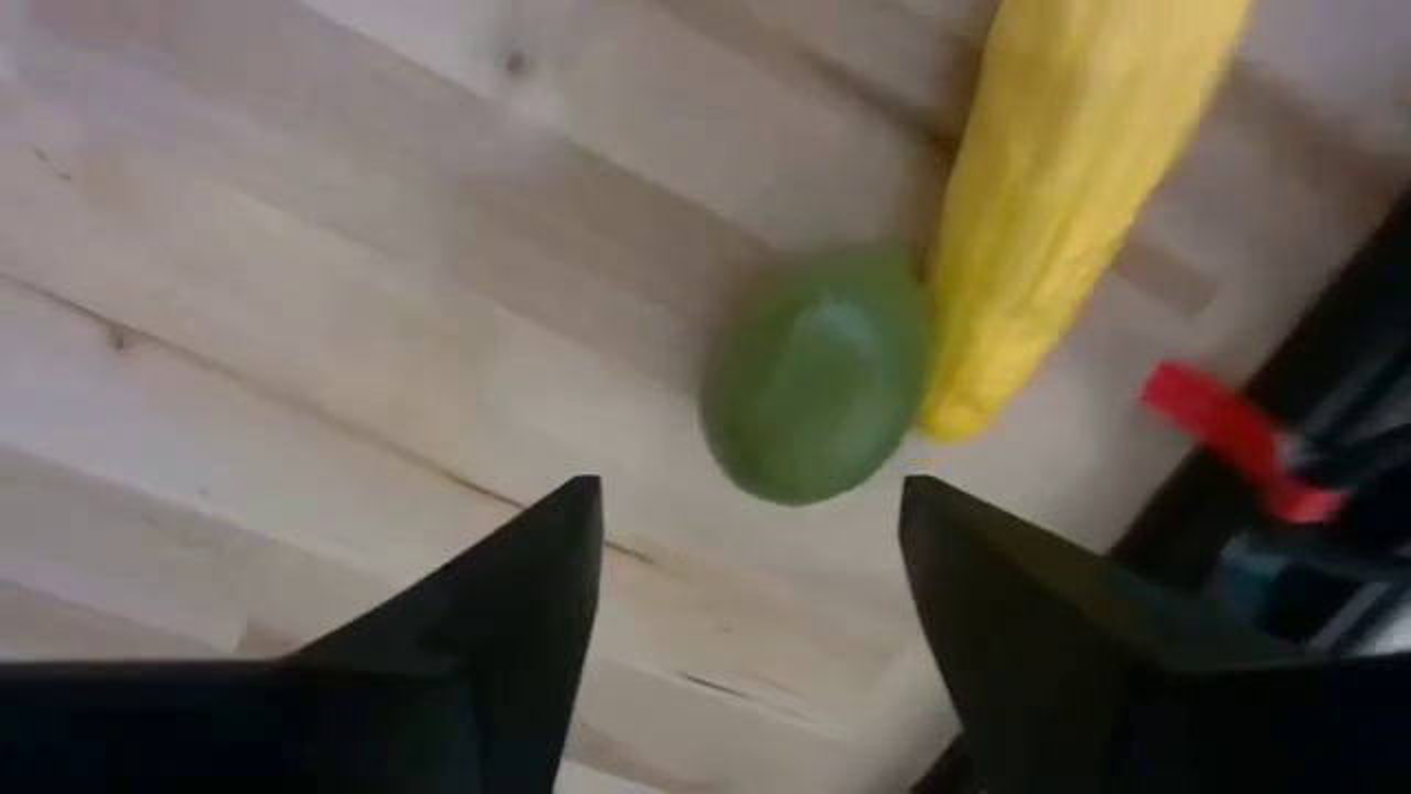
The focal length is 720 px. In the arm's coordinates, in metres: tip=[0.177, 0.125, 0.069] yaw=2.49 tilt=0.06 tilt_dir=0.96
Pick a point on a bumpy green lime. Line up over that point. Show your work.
Bumpy green lime: at (816, 378)
Where the gripper would land: (751, 387)
Error right in the picture ≈ 0.013 m
Error up in the picture ≈ 0.004 m
Picture right, in the arm's axes = (cos(yaw), sin(yaw)) = (cos(2.49), sin(2.49)) = (-0.795, 0.606)
Picture up, in the arm's axes = (-sin(yaw), cos(yaw)) = (-0.606, -0.795)
Move = error right × picture right + error up × picture up = 0.013 × (-0.795, 0.606) + 0.004 × (-0.606, -0.795) = (-0.013, 0.005) m
Goal = tip + move = (0.177, 0.125) + (-0.013, 0.005) = (0.164, 0.130) m
Distance to move = √((-0.013)² + 0.005²) = 0.014 m
Already lined up (within 0.02 m)? 0.014 < 0.02, so yes
